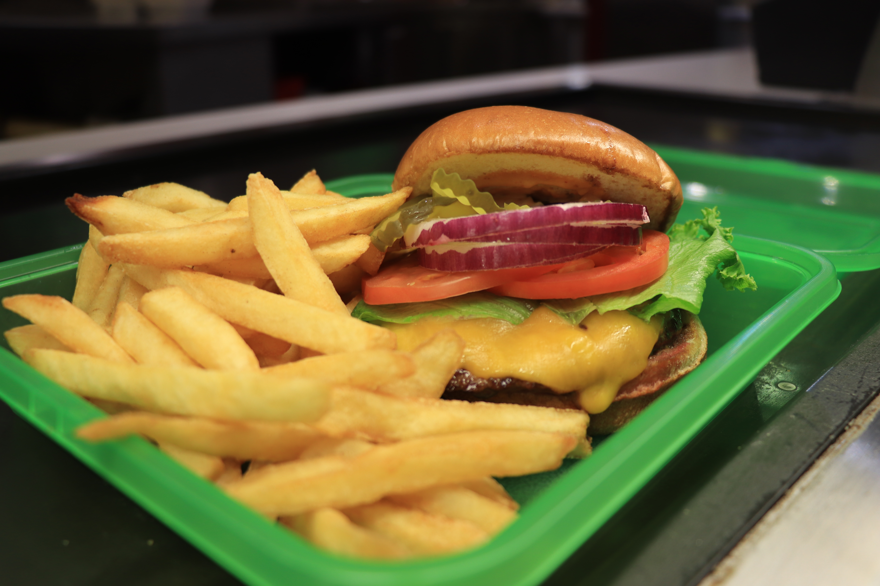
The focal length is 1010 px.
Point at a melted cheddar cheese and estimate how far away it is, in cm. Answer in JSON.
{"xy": [552, 349], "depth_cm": 36.1}
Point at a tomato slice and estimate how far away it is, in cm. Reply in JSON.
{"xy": [435, 281], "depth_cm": 38.1}
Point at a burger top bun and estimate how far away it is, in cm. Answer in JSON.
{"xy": [544, 161], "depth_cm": 39.1}
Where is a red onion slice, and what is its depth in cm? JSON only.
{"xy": [528, 221], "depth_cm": 36.9}
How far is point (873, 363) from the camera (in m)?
0.39
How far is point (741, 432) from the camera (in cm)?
35.5
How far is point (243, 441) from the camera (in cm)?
29.5
